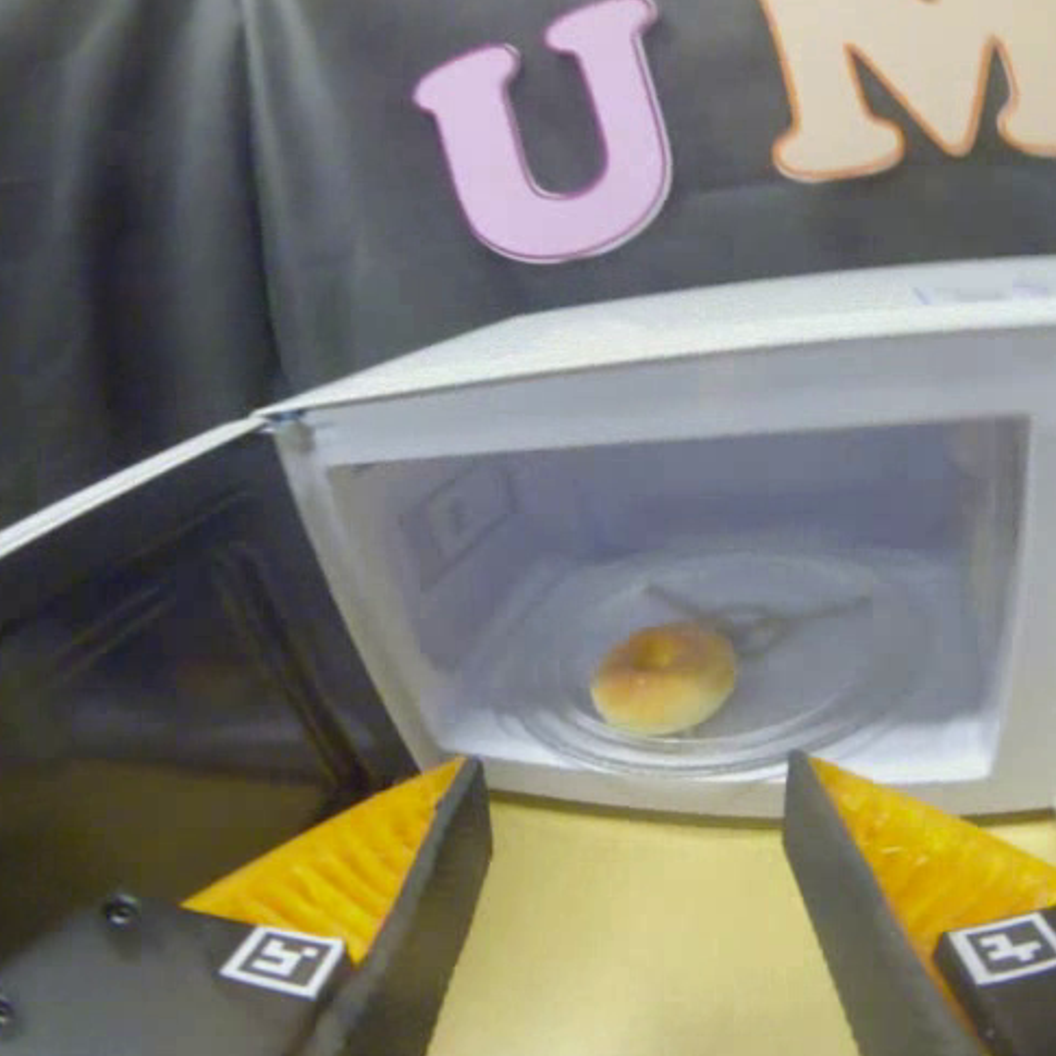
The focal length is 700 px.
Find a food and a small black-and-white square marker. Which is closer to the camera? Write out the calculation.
Food: at (662, 678), depth ~ 33.6 cm
Small black-and-white square marker: at (281, 959), depth ~ 5.9 cm
Depths: 5.9 < 33.6
Answer: small black-and-white square marker
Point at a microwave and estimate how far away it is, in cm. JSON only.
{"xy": [848, 397], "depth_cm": 21.4}
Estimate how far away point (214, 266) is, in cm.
75.3
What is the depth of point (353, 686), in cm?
29.1
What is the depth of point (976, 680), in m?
0.313
